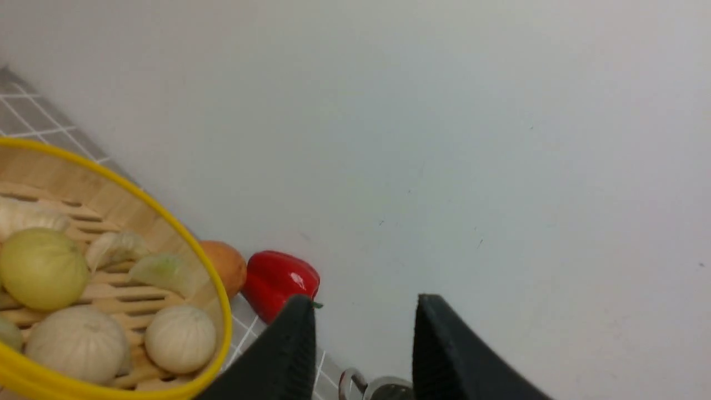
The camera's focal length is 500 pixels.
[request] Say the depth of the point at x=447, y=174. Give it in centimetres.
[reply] 55.5 centimetres
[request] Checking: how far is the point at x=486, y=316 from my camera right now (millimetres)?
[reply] 609 millimetres
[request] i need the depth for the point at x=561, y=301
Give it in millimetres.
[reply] 596 millimetres
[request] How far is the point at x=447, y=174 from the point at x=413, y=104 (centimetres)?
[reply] 8.6 centimetres
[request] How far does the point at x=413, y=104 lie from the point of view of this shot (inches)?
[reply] 21.0 inches
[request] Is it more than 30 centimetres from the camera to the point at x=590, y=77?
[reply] Yes
